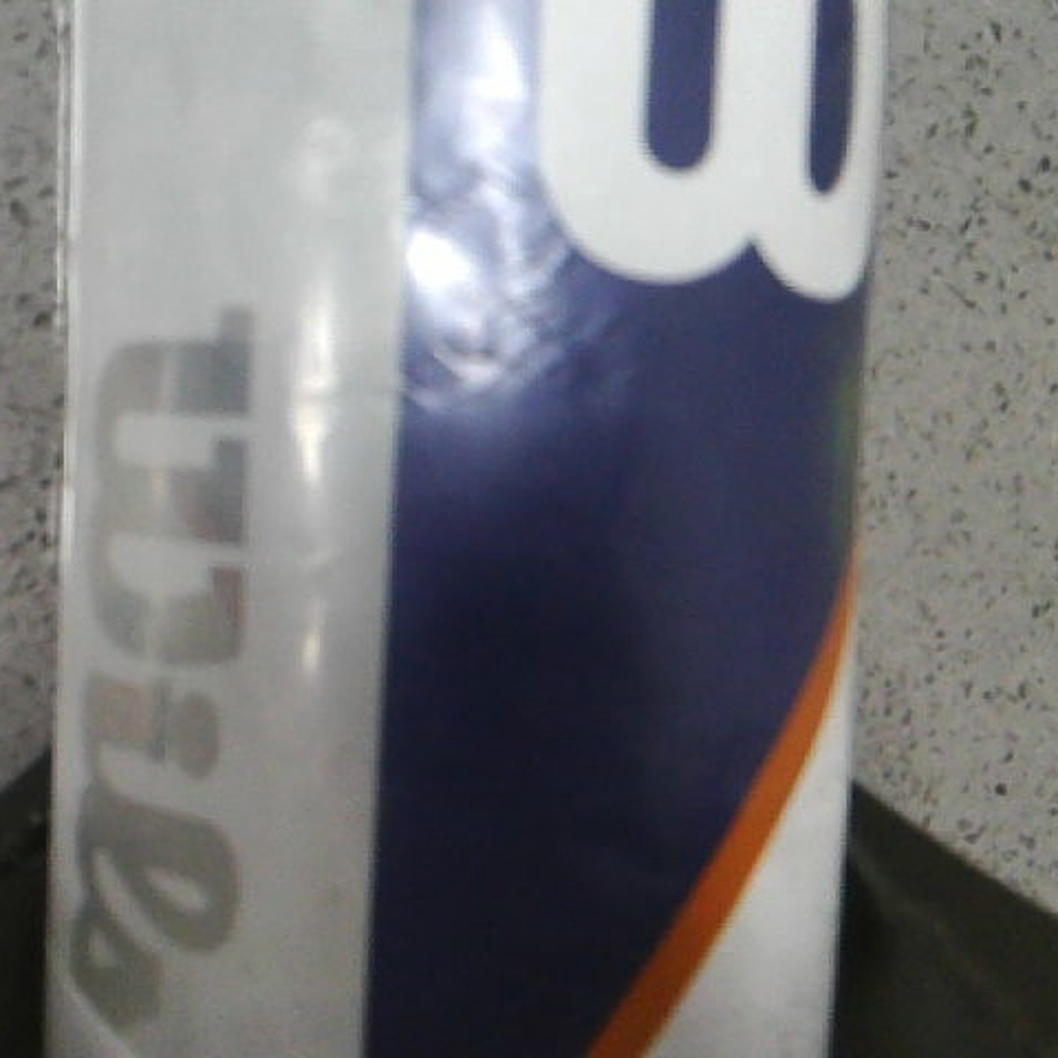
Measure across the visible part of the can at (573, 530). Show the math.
Actual span ≈ 5.9 cm
Edges: (65, 519), (852, 537)
Span in the image = √((852 - 65)² + (537 - 519)²) = 787 px
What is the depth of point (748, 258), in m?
0.075
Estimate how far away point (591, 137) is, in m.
0.071
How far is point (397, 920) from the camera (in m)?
0.072
